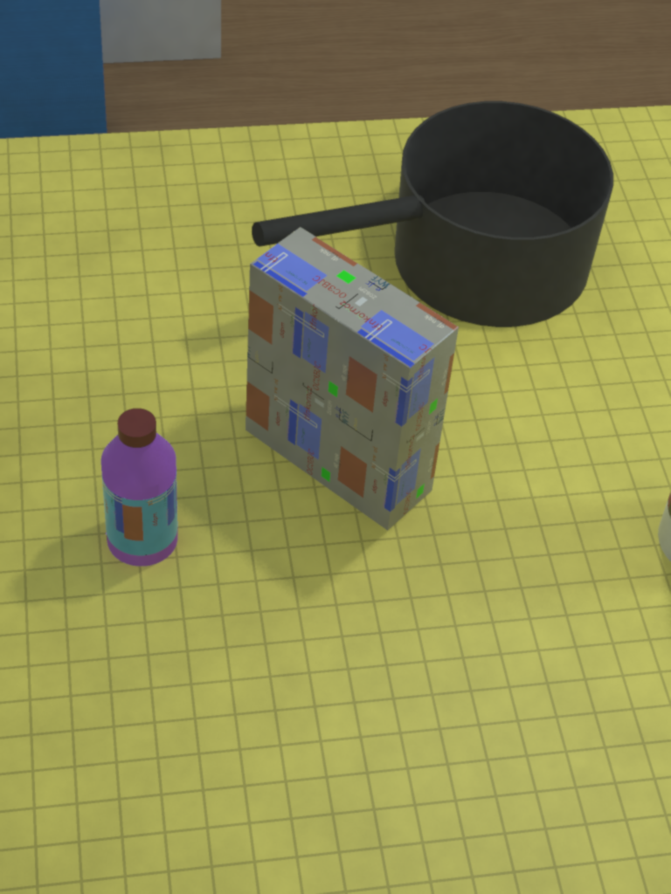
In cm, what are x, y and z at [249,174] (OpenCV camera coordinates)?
(-8.8, -28.0, 171.1)

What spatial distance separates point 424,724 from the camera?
4.261 ft

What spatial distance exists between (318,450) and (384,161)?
1.445 ft

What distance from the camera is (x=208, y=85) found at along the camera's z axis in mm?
2931

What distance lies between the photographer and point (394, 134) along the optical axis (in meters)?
1.767

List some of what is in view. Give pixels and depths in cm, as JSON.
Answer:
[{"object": "pot", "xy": [491, 193], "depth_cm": 170.8}, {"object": "box", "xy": [346, 375], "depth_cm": 132.9}]

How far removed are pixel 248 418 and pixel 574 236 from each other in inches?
13.48

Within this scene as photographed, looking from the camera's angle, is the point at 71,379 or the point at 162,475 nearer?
the point at 162,475

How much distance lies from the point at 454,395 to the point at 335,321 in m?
0.259

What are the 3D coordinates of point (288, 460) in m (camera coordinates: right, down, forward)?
(-0.041, 0.012, 1.464)

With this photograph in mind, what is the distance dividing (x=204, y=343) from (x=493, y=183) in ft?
1.193

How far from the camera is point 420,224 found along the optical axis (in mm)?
1543

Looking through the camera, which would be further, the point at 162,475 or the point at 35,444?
the point at 35,444

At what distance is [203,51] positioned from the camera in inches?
116.59

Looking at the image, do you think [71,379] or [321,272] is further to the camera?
[71,379]

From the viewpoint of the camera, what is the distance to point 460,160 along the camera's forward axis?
167.1 cm

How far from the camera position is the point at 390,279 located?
5.320ft

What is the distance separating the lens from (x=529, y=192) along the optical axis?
5.567 ft
